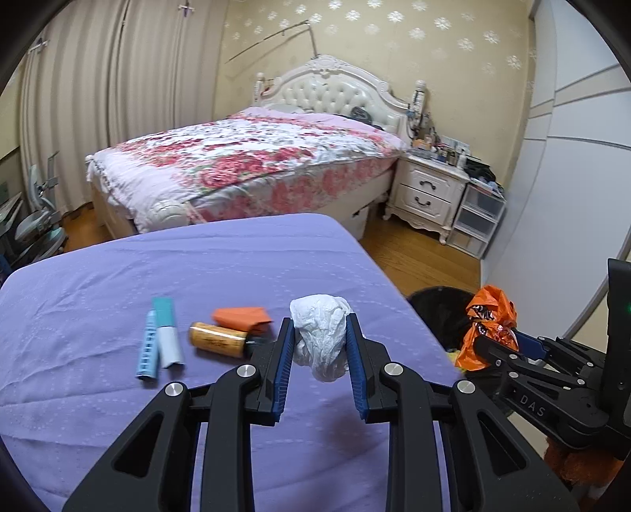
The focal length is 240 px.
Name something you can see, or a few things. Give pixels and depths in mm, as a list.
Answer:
- light blue stick (148, 356): 165 mm
- purple-covered table (118, 284): 231 mm
- orange scrap (242, 317): 207 mm
- brown bottle (219, 338): 183 mm
- floral quilt (245, 157): 668 mm
- crumpled white tissue (322, 335): 112 mm

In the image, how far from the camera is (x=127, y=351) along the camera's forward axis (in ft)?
0.553

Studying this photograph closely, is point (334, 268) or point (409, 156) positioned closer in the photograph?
point (334, 268)

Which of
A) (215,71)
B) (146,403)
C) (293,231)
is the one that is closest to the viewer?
(146,403)

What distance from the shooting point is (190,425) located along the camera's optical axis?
2.28 inches

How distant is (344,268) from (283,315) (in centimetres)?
10.6

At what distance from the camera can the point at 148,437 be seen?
0.142 ft

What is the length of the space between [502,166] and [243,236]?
2104mm

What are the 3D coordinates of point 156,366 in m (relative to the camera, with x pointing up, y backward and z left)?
(-0.090, -0.164, 0.144)

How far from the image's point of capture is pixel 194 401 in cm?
6.4

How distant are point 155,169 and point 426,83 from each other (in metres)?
2.056

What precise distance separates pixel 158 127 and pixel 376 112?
2290 millimetres

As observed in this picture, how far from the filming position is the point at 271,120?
176.9cm

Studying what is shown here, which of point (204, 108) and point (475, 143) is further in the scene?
point (204, 108)

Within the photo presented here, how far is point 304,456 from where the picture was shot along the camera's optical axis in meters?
0.132

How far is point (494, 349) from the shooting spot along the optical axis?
0.143 m

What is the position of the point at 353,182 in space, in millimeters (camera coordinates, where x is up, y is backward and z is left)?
(402, -1127, -169)

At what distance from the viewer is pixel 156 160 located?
2.134 feet
